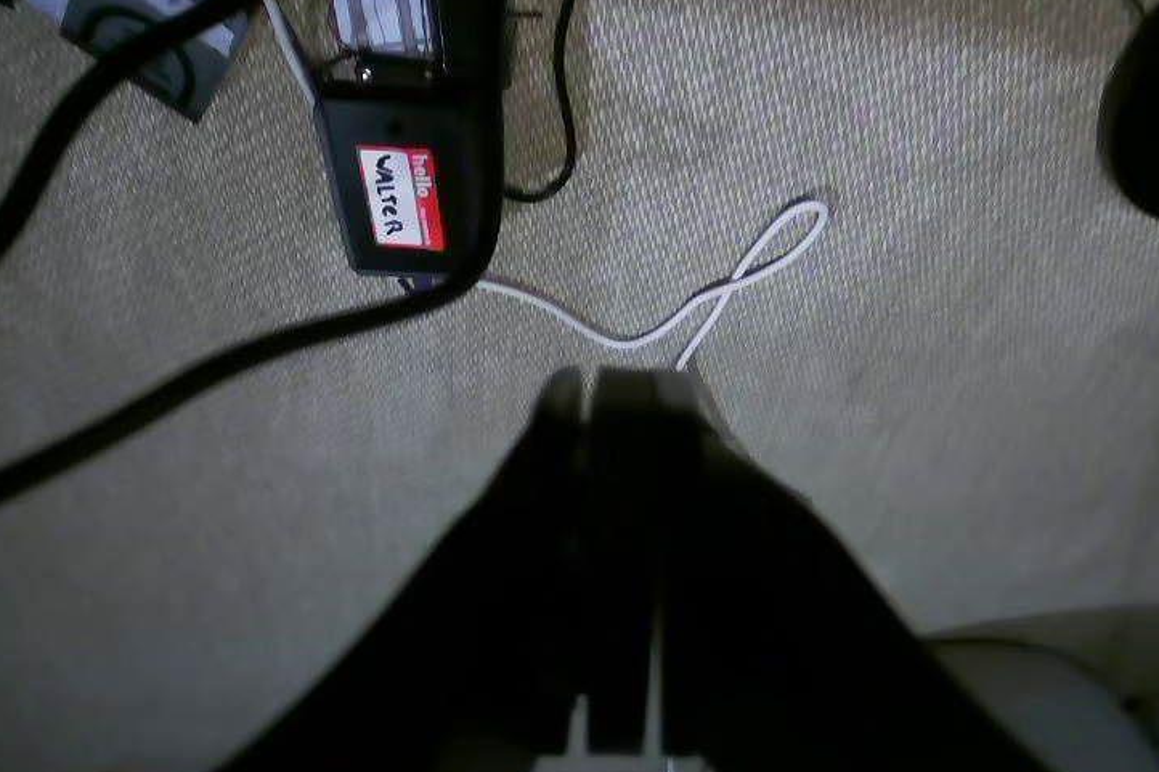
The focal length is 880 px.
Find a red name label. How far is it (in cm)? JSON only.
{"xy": [405, 196], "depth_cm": 59.7}
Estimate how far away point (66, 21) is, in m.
0.58
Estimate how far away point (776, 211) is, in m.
0.71
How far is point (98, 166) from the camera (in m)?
0.67
